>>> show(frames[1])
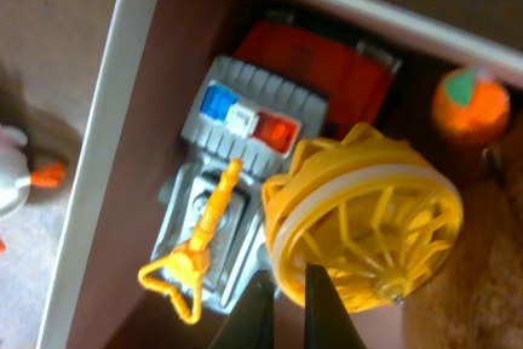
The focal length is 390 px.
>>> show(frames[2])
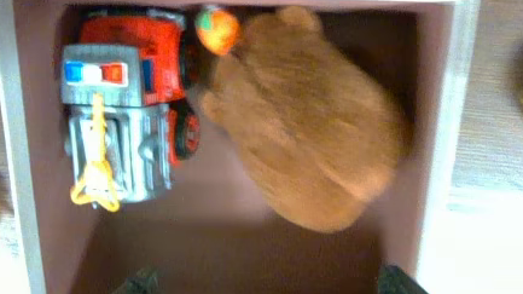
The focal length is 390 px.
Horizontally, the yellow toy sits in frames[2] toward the left.
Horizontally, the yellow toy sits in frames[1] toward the right.
